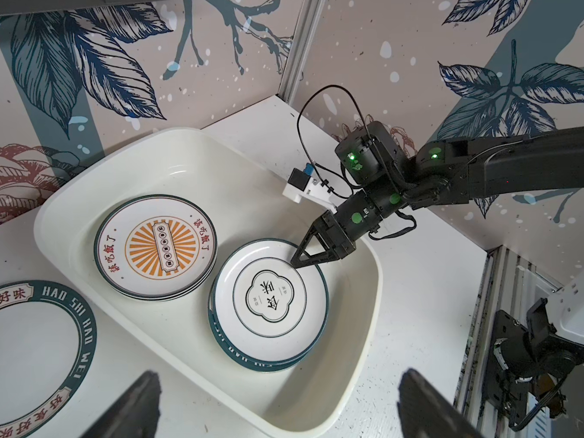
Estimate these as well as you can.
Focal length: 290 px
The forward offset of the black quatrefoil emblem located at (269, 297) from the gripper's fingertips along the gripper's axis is 12.4 in.
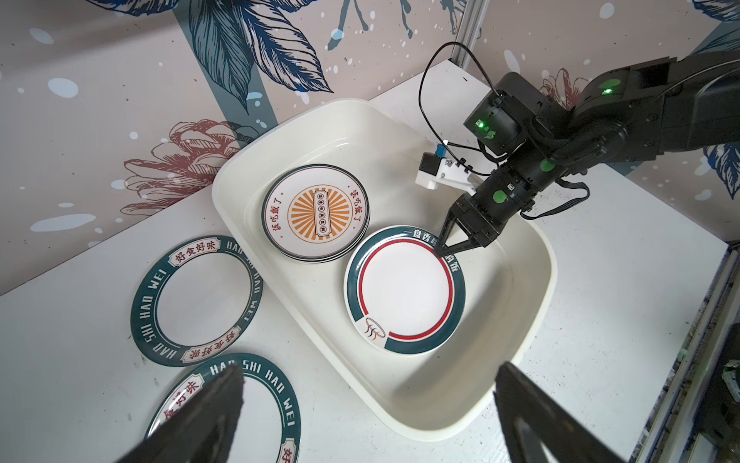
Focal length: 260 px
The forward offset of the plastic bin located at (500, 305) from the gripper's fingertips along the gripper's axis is 9.6 in.
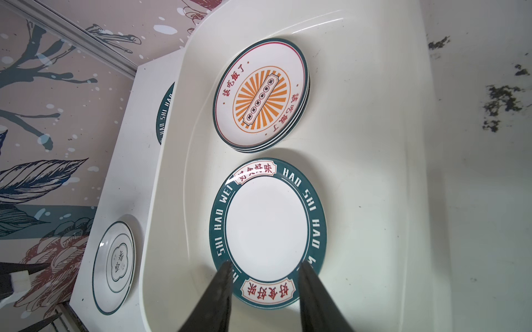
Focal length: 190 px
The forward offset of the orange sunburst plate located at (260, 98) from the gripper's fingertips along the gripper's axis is 10.3 in.
